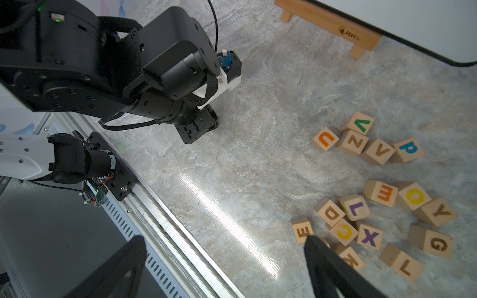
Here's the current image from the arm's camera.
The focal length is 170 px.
To slide the wooden stand at (365, 38) to the horizontal centre of the photo, which way should it move, left or right?
Left
Between saying the wooden stand at (365, 38) is on the photo's right and saying it is on the photo's left, which is the mistake, the first or the second?
The second
Gripper shoves the block at (395, 258) sideways, camera view: which way does it go, right or left?
Right
Of the two upright gridlines in a rule-of-thirds overlay, which one, left or right, is more distant from the block at (395, 258)?
Left
